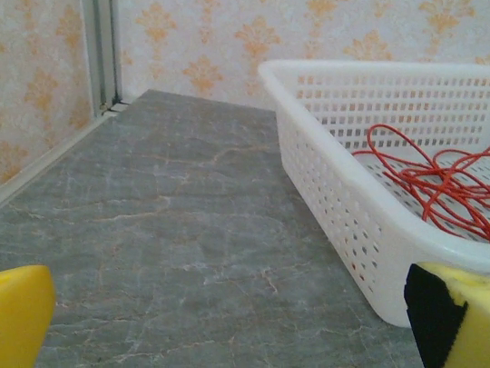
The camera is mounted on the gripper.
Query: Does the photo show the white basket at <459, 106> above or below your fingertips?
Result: above
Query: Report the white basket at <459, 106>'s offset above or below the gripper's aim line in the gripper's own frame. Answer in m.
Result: 0.062 metres down
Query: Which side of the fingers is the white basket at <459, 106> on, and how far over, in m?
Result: 0.270 metres right
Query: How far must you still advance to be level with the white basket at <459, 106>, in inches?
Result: 12.9 inches
